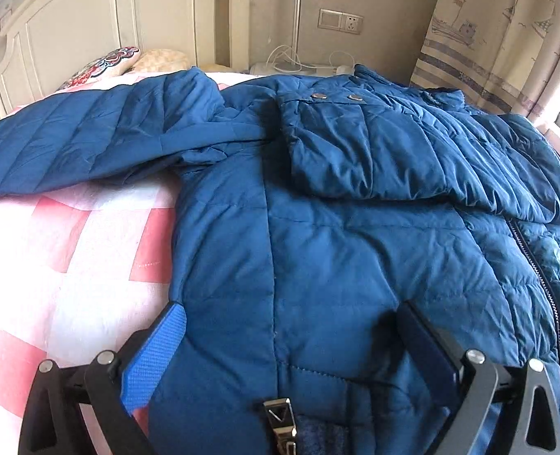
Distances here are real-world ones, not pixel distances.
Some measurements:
The spot at [217, 370] lies at a distance from the spot at [175, 396] of about 2.3 cm.
Comparing the spot at [481, 101] and the spot at [382, 351], the more distant object is the spot at [481, 101].
The real-world distance between the spot at [212, 296] and the spot at [382, 351] is approximately 7.9 cm.
The direct distance between the spot at [110, 109] and the spot at [433, 72] works out to 88.6 cm.
